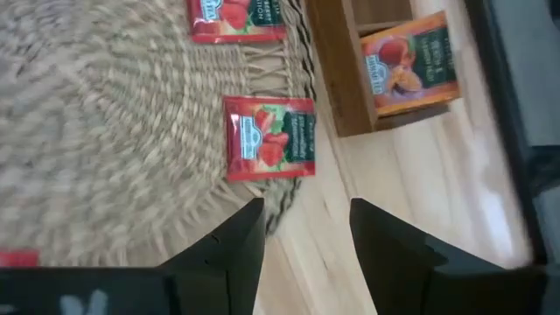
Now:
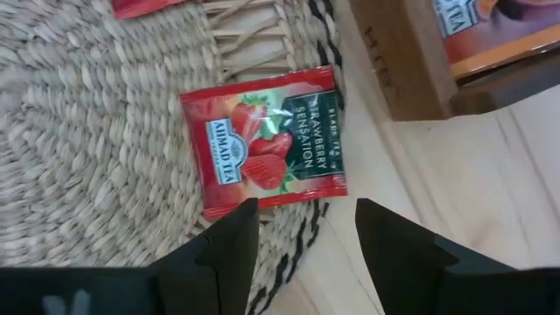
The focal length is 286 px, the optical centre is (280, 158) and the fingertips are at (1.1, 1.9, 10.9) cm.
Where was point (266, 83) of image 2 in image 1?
[276, 101]
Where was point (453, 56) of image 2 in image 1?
[376, 104]
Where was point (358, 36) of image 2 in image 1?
[324, 87]
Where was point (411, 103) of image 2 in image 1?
[353, 124]
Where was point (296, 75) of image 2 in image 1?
[292, 100]
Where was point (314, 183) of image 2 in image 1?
[296, 166]
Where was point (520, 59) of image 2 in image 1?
[400, 112]
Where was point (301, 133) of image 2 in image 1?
[293, 134]
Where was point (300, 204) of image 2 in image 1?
[285, 179]
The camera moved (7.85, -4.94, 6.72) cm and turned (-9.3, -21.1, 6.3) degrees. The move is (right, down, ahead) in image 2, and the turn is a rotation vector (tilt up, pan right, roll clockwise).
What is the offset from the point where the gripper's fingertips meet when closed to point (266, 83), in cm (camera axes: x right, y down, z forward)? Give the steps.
Same point in image 1: (276, 101)
Lens distortion: small
With the camera's turn undone = (276, 101) rotated by (9.3, 21.1, -6.3) degrees = (378, 39)
Parallax in x = 378 - 266 = 112 px
Pixels from centre = 378 - 280 = 98 px
Depth = (focal length * move right - pixels from centre * move ahead) / parallax = (286 * 7.85 - 98 * 6.72) / 112 = (2245.1 - 658.56) / 112 = 1586.54 / 112 = 14.2 cm
Right of the camera = (x - centre x) * depth / focal length = (266 - 280) * 14.2 / 286 = -0.7 cm
Down from the camera = (y - centre y) * depth / focal length = (83 - 158) * 14.2 / 286 = -3.7 cm
Offset = (right, down, depth) - fingertips = (-0.7, -3.7, 14.2) - (1.1, 1.9, 10.9) = (-1.8, -5.6, 3.3) cm
Between the fingers? no
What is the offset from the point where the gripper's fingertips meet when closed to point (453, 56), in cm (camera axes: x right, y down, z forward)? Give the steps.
Same point in image 1: (376, 104)
Lens distortion: small
With the camera's turn undone = (376, 104) rotated by (9.3, 21.1, -6.3) degrees = (515, 14)
Parallax in x = 515 - 453 = 62 px
Pixels from centre = 515 - 280 = 235 px
Depth = (focal length * move right - pixels from centre * move ahead) / parallax = (286 * 7.85 - 235 * 6.72) / 62 = (2245.1 - 1579.2) / 62 = 665.9 / 62 = 10.7 cm
Right of the camera = (x - centre x) * depth / focal length = (453 - 280) * 10.7 / 286 = 6.5 cm
Down from the camera = (y - centre y) * depth / focal length = (56 - 158) * 10.7 / 286 = -3.8 cm
Offset = (right, down, depth) - fingertips = (6.5, -3.8, 10.7) - (1.1, 1.9, 10.9) = (5.4, -5.7, -0.2) cm
Between the fingers? no
